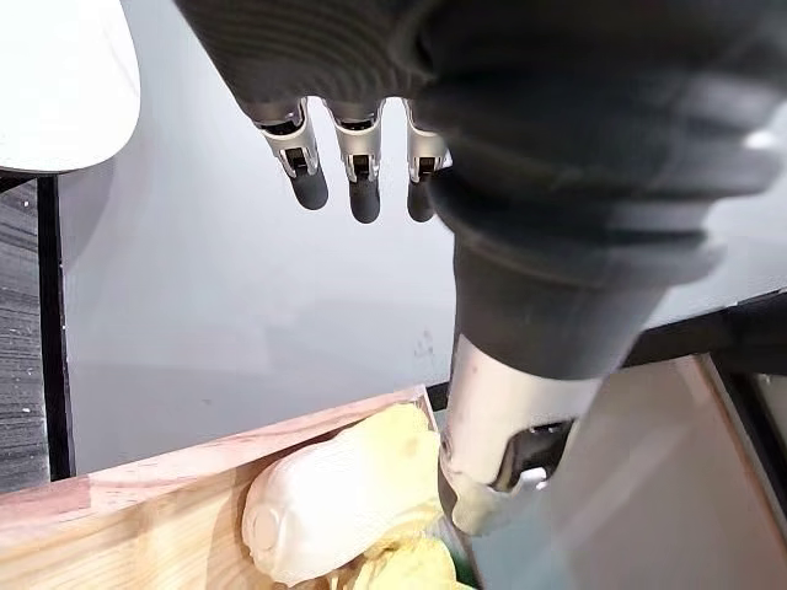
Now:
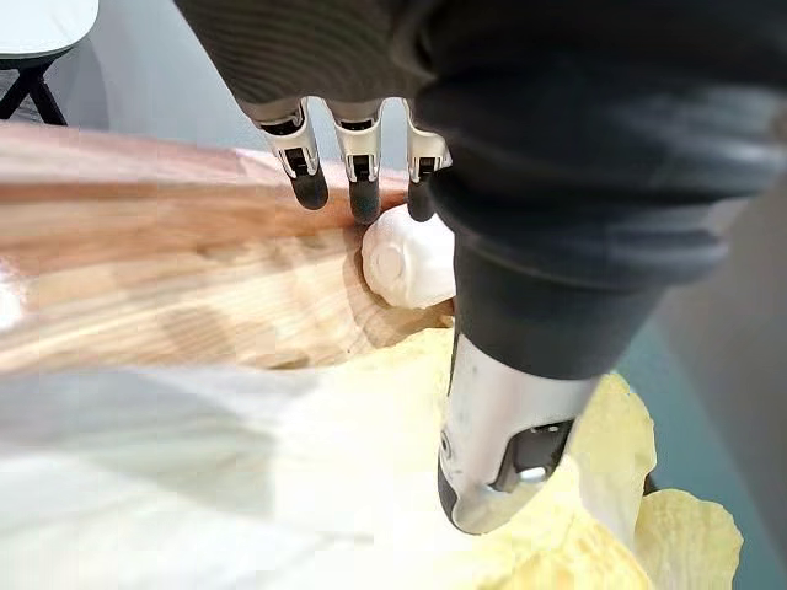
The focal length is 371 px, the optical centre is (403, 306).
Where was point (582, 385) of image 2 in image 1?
on the gripper
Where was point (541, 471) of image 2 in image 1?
on the gripper
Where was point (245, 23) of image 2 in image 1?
on the gripper
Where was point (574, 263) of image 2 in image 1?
on the gripper
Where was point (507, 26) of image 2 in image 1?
on the gripper
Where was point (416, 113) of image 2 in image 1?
on the gripper
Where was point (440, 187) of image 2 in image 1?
on the gripper
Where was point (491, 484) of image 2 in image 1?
on the gripper
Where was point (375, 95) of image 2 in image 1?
on the gripper
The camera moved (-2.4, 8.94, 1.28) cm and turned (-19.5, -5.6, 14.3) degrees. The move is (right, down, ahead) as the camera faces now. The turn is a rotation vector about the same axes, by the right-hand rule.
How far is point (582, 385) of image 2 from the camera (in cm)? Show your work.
In image 1: it moves with the camera, so can't triangulate
Estimated depth ≈ 7.2 cm
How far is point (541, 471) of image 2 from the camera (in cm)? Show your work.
In image 1: it moves with the camera, so can't triangulate
Estimated depth ≈ 8.6 cm
